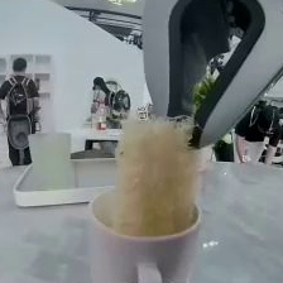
the surface at (137, 253) distance to camera (cm) = 10.1
depth to the cup at (147, 244) (cm) = 10.2
the surface at (127, 56) depth (cm) = 355.5
the surface at (103, 72) camera range (cm) = 339.9
range to the surface at (36, 245) (cm) = 19.8
the surface at (83, 253) z distance from camera (cm) = 19.4
the surface at (82, 169) or the surface at (76, 115) in front = surface at (82, 169)
